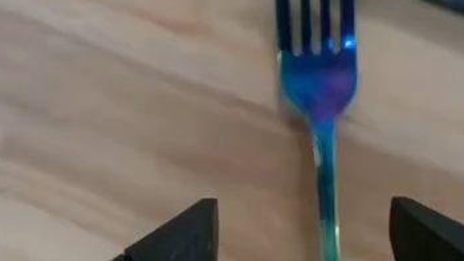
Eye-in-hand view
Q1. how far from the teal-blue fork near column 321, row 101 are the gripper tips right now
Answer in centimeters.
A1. 4.5

